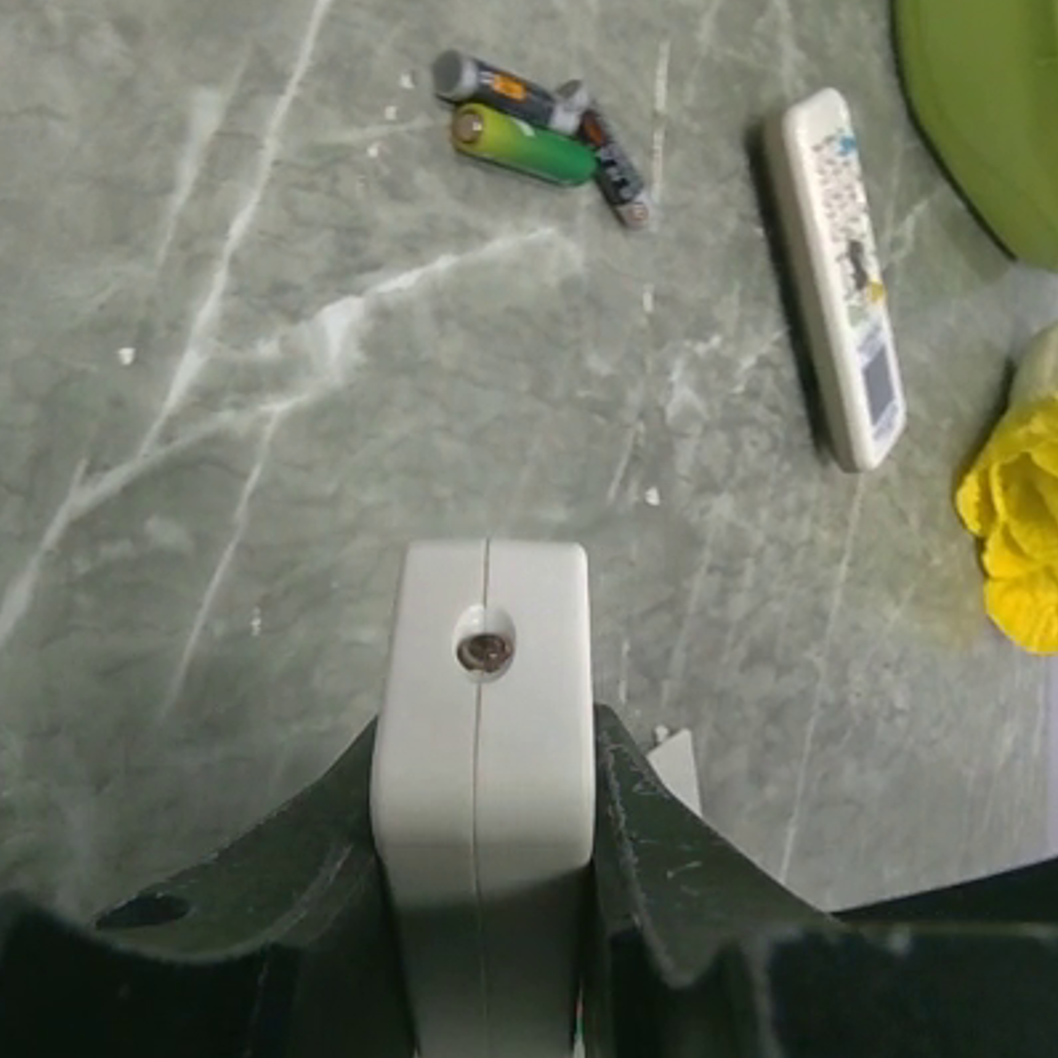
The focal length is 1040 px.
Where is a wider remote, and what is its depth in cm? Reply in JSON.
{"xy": [836, 275], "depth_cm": 35.7}
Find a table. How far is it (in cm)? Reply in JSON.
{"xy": [27, 381], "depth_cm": 15.3}
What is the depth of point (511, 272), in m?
0.247
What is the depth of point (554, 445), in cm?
26.0
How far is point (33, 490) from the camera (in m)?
0.154
